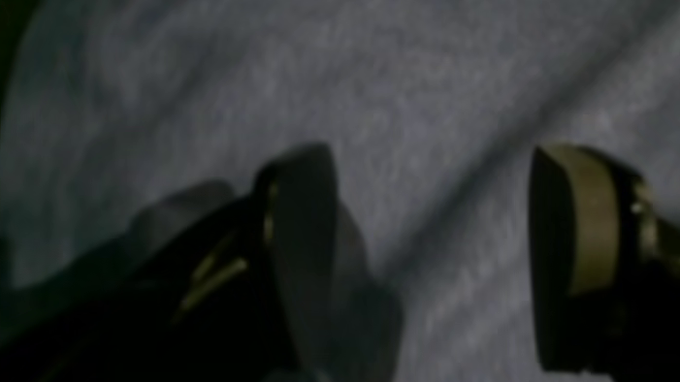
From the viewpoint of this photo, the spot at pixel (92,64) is 0.170 meters away.
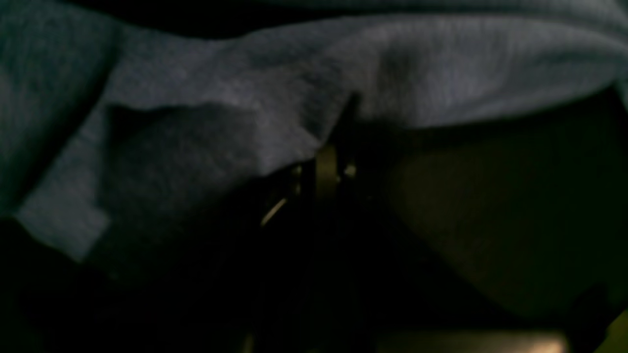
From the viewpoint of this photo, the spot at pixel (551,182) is 0.110 meters away.
